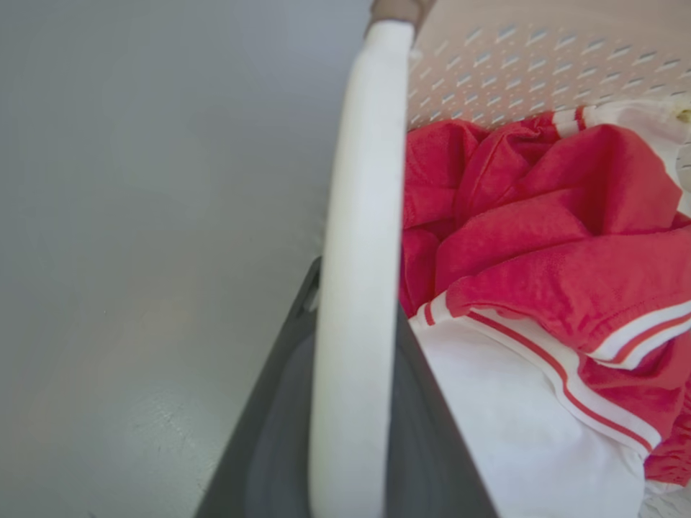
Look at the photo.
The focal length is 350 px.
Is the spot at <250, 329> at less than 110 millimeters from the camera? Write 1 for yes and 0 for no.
0
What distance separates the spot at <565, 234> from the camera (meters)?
It's roughly 0.148 meters from the lens.
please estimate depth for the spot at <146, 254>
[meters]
That's 0.185 meters.
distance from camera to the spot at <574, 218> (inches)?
Its depth is about 6.0 inches.
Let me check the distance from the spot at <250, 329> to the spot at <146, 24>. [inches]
I'd say 6.9 inches.
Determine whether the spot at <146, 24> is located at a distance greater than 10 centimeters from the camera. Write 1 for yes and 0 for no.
1
